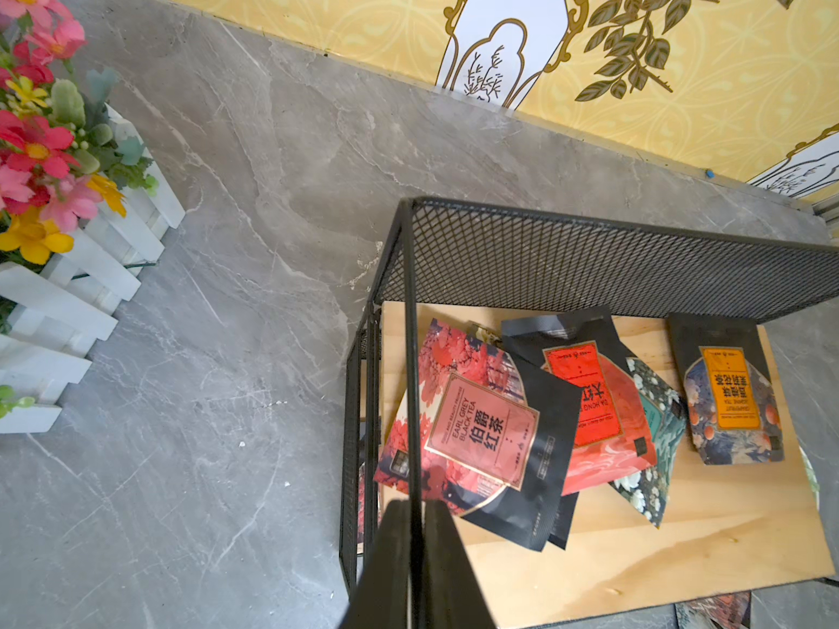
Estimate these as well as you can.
Identify whether the flower planter is left or right of the gripper in the image. Reply in plain English.
Left, judging by the image.
Would moving the gripper 14 inches in its pointing direction leave it still before the flower planter?
No.
